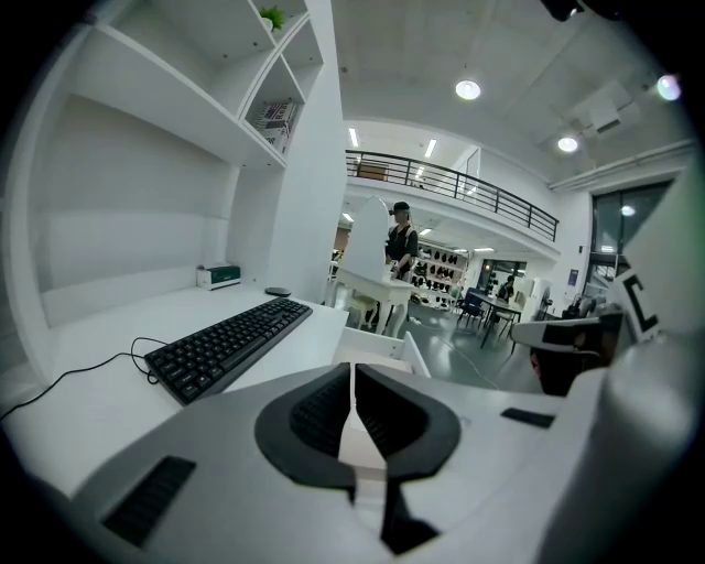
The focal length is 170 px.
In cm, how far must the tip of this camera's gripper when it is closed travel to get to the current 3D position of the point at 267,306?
42.5

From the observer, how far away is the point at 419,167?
3.762 metres

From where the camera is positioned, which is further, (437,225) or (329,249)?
(437,225)

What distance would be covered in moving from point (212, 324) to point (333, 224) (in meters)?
2.040

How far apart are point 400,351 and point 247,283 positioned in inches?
27.54

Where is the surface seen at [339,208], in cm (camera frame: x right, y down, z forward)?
(-17.4, -109.4, 234.1)

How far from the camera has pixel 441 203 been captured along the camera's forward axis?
11.772 feet

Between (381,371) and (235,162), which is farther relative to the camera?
(235,162)

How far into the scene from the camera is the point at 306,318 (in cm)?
50.3

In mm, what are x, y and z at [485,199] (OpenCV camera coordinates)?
(3641, -2250, 3527)

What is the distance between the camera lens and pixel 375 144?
155.21 inches

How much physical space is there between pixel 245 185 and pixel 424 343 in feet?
8.595

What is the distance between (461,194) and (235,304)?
5.183m

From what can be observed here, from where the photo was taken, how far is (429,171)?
374.4 cm

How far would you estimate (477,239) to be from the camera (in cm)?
427.8

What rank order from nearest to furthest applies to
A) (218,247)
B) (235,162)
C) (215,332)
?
(215,332), (235,162), (218,247)

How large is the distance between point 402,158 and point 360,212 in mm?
3366

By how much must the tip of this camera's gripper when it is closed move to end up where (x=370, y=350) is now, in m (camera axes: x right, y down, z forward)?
(0.066, 0.212, 0.501)

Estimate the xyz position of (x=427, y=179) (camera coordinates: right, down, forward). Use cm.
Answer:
(203.7, -276.2, 378.5)

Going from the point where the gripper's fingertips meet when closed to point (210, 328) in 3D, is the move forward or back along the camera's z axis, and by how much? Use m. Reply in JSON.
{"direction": "forward", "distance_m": 0.163}

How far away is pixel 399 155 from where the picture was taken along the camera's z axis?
401.1 centimetres

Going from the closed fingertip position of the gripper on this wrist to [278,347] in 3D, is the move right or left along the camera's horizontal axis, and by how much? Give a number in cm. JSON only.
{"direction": "left", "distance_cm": 16.7}

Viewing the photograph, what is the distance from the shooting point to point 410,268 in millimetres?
2092

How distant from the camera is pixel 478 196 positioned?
3.560 metres

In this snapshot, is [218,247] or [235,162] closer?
[235,162]

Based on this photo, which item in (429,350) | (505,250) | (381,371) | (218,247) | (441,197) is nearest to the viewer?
(381,371)

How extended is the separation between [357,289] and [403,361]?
1442mm
